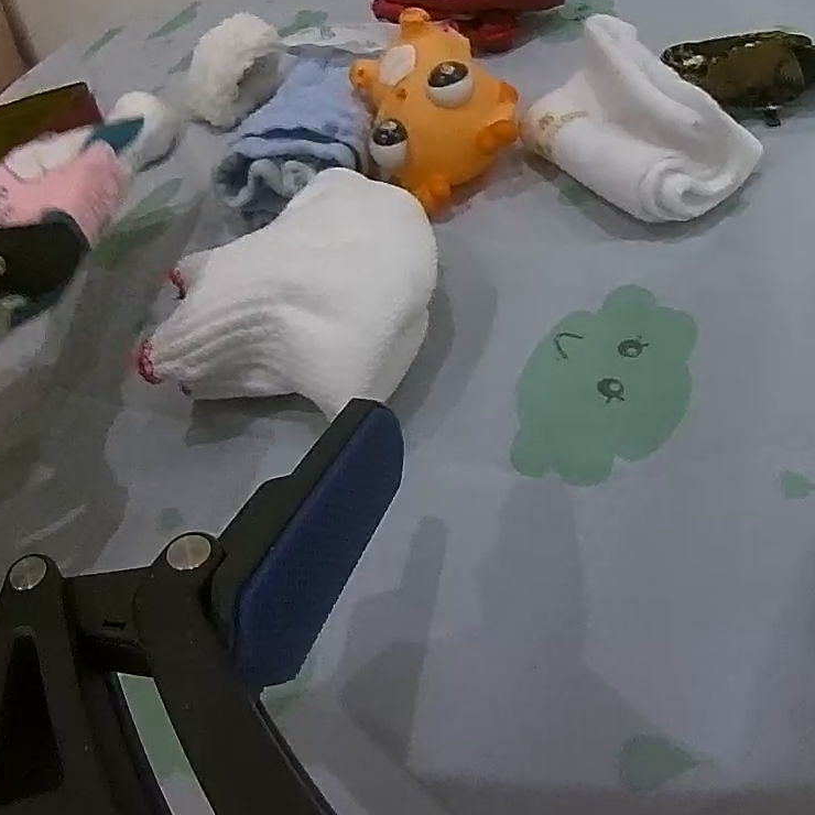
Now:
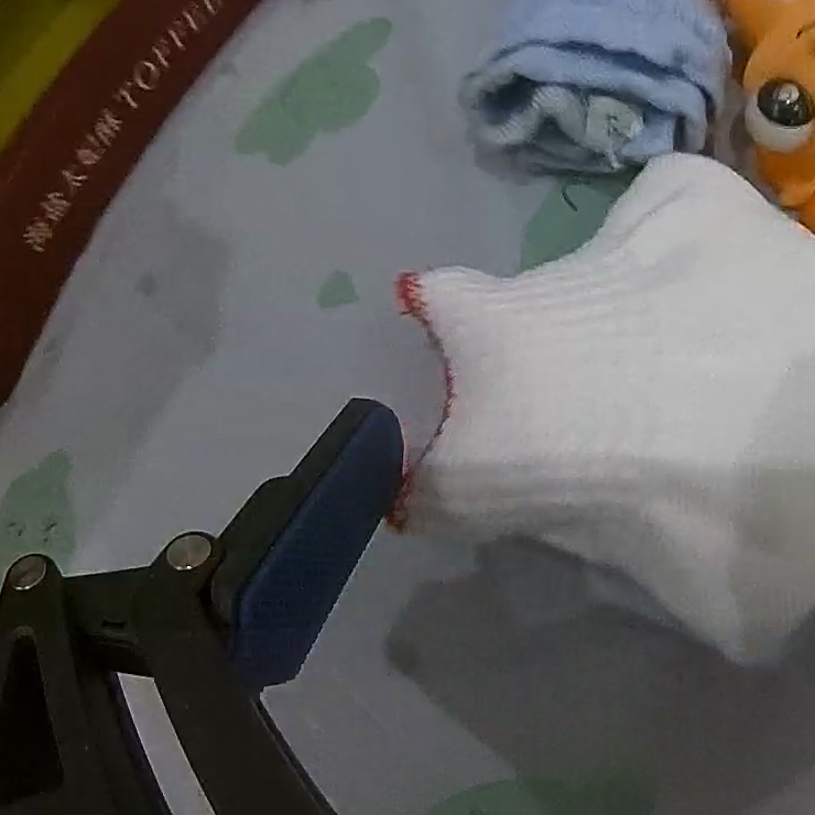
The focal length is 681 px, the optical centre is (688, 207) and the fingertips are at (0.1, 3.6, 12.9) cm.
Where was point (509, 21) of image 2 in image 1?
[236, 134]
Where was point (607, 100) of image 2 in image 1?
[292, 162]
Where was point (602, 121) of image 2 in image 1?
[290, 175]
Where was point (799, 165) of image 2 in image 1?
[410, 176]
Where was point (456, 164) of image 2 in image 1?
[216, 232]
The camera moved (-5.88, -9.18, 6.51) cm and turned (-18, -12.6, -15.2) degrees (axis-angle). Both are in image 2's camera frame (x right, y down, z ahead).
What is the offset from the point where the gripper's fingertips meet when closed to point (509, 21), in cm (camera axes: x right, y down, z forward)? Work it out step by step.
Same point in image 1: (236, 134)
Lens distortion: too large to triangulate
Depth: about 16.8 cm
Right of the camera: about -4.7 cm
Down from the camera: about -4.8 cm
From the fingertips = (right, down, depth) - fingertips = (-4.7, -4.8, 16.8) - (0.1, 3.6, 12.9) = (-4.8, -8.4, 3.9) cm
Between the fingers? no
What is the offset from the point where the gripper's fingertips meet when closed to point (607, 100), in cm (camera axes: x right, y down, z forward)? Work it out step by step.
Same point in image 1: (292, 162)
Lens distortion: too large to triangulate
Depth: about 15.6 cm
Right of the camera = (x - centre x) * depth / focal length = (607 - 688) * 15.6 / 681 = -1.9 cm
Down from the camera = (y - centre y) * depth / focal length = (100 - 207) * 15.6 / 681 = -2.5 cm
From the fingertips = (right, down, depth) - fingertips = (-1.9, -2.5, 15.6) - (0.1, 3.6, 12.9) = (-2.0, -6.1, 2.7) cm
Between the fingers? no
